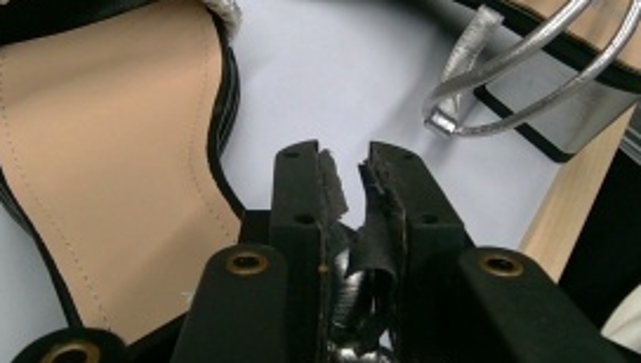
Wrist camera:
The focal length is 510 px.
Find the distance between the spot at pixel 368,276 and the camera. It's roughly 0.087 metres from the lens.
I want the one farther from the camera, the spot at pixel 349,88 or the spot at pixel 217,152. It's the spot at pixel 349,88.
From the camera's point of view, how much farther is the spot at pixel 38,210 than the spot at pixel 217,276? Something like 0.053 metres.
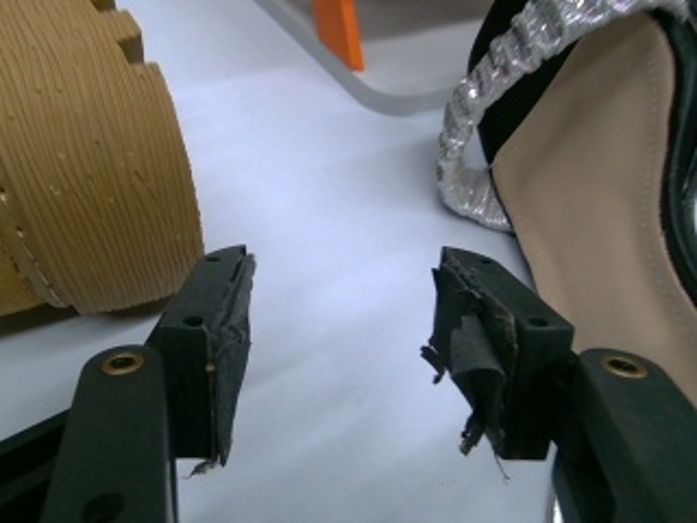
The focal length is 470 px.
Find the distance between the spot at pixel 194,201 and the camera. It's roughly 0.113 metres from the lens.
I want the one farther from the camera, the spot at pixel 558,428 or the spot at pixel 340,245. It's the spot at pixel 340,245.
From the camera's point of view, how much farther is the spot at pixel 59,229 than the spot at pixel 647,463? Something like 0.043 metres.
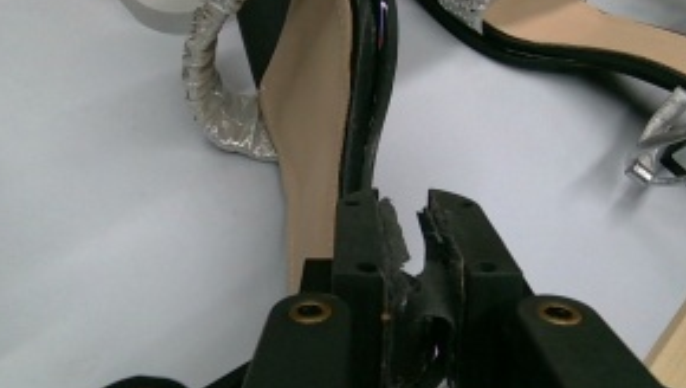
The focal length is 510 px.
Find the distance between the spot at pixel 147,254 and the camera. It's roughly 0.183 metres from the lens.
I want the one farther from the camera, the spot at pixel 495,330 or the spot at pixel 294,237. It's the spot at pixel 294,237.
From the camera's point of view, how much farther is the spot at pixel 249,88 than the spot at pixel 318,43? Something like 0.068 metres.
